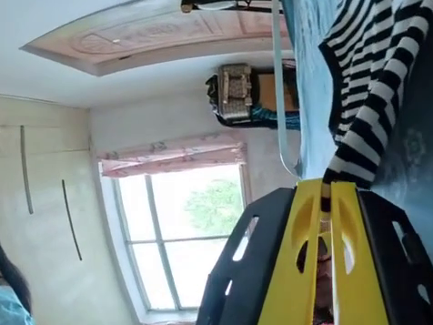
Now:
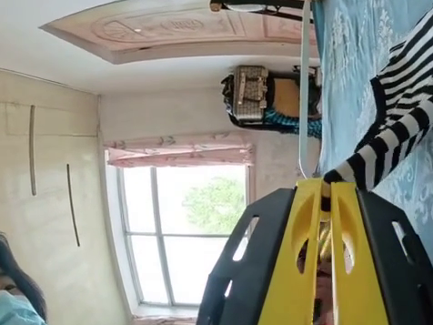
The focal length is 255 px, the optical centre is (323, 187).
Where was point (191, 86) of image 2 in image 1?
[177, 90]
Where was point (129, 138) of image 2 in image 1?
[121, 148]
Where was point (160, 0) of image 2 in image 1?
[132, 8]
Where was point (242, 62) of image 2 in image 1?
[224, 61]
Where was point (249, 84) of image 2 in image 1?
[233, 82]
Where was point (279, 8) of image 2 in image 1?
[250, 2]
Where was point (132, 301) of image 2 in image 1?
[139, 310]
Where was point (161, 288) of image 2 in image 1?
[167, 294]
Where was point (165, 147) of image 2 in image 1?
[157, 154]
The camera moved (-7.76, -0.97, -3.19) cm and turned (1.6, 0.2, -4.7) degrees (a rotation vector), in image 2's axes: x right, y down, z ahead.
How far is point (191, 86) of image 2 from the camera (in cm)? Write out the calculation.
Same point in image 1: (177, 90)
Lens distortion: too large to triangulate
Estimated depth ≈ 296.2 cm
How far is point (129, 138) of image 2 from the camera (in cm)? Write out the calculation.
Same point in image 1: (121, 148)
Lens distortion: too large to triangulate
Estimated depth ≈ 297.4 cm
